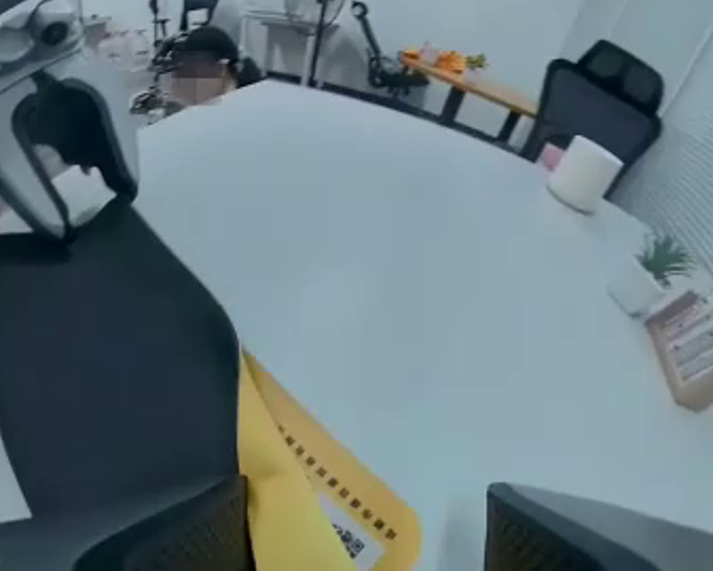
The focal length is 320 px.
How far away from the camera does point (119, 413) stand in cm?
11.4

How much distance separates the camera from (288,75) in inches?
130.76

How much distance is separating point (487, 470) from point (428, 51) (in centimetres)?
184.5

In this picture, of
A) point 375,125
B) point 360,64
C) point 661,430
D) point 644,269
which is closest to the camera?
point 661,430

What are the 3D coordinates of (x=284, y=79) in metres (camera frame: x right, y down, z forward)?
(-0.821, -2.364, 3.380)

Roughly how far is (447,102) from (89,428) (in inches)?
76.24

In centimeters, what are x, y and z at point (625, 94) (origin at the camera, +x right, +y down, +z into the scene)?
(95.9, -74.0, 88.7)

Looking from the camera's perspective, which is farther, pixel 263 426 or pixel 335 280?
pixel 335 280

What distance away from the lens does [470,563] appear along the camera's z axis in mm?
96

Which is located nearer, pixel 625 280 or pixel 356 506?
pixel 356 506

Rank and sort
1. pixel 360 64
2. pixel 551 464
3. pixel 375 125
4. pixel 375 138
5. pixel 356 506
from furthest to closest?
1. pixel 360 64
2. pixel 375 125
3. pixel 375 138
4. pixel 551 464
5. pixel 356 506

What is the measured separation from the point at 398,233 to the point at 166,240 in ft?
0.555

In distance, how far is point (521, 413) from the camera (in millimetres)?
156

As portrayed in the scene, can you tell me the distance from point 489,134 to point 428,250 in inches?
139.51

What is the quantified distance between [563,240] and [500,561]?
361 mm

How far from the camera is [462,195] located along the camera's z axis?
34.0cm

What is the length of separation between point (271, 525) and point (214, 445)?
0.166ft

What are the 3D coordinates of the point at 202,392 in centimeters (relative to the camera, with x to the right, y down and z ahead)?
(-7.0, 4.6, 13.0)

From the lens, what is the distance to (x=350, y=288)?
198 millimetres

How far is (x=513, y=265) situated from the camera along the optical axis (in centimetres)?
26.2

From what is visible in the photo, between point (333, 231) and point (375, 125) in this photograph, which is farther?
point (375, 125)

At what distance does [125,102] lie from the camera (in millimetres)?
190

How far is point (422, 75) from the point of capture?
2824 millimetres
